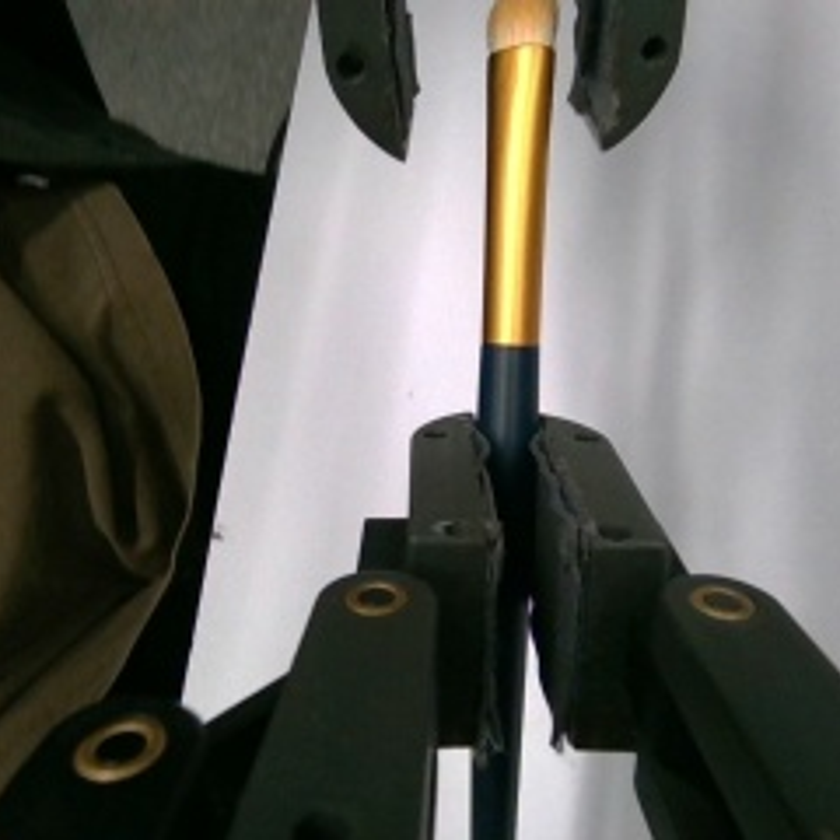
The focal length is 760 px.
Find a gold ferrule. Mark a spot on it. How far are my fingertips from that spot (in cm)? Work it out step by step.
Where the fingertips would meet: pixel (486, 464), depth ≈ 11.2 cm
Gold ferrule: pixel (523, 64), depth ≈ 7.8 cm
Forward = object depth - fingertip depth = 7.8 - 11.2 = -3.4 cm
Right of the fingertips ≈ 0.1 cm
Down from the fingertips ≈ -4.3 cm
Total distance = √(forward² + right² + down²) = √((-3.4)² + 0.1² + (-4.3)²) = 5.5 cm
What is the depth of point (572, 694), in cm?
7.5
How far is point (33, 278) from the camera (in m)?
0.311
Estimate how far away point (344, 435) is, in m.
0.188
